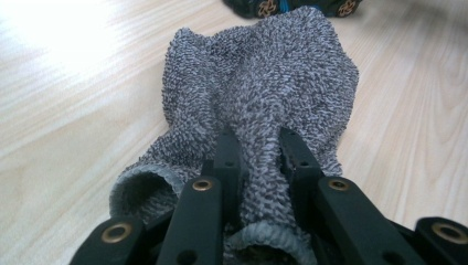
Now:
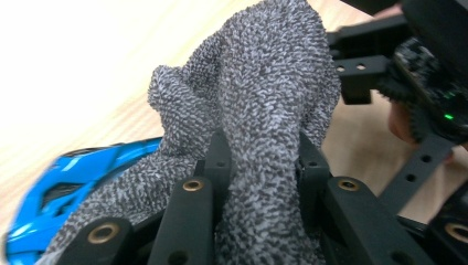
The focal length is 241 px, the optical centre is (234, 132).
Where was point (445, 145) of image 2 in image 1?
moved
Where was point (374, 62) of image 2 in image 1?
out of view
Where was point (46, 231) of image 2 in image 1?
out of view
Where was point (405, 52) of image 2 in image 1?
out of view
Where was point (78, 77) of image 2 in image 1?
out of view
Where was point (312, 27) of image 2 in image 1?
moved
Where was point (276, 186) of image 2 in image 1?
moved
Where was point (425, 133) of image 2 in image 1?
moved
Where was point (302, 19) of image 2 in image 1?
moved
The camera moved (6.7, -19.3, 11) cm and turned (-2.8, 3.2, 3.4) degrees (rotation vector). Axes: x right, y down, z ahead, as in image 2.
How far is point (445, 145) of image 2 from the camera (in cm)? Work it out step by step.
Same point in image 1: it moved, so can't triangulate
Depth ~ 9.8 cm
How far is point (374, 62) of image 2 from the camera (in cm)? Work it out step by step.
Same point in image 1: out of view, so can't triangulate
Depth ~ 12.3 cm
